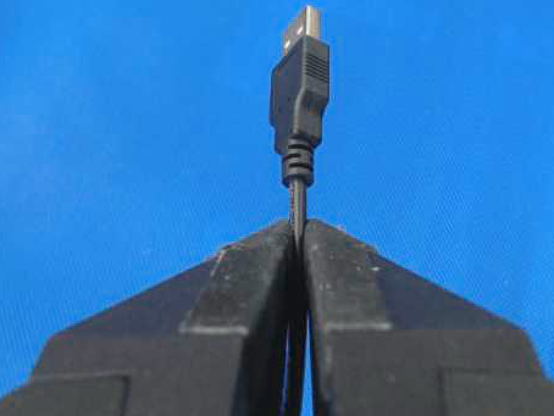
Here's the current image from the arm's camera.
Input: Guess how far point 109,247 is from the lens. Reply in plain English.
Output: 26.9 cm or so.
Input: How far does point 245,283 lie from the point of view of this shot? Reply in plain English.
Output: I'd say 11.6 cm.
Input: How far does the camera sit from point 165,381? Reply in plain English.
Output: 8.5 cm from the camera.
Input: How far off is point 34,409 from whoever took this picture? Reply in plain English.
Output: Close to 8.1 cm.
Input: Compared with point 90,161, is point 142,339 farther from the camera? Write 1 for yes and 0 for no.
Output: 0
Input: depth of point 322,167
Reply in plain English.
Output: I'd say 28.8 cm.
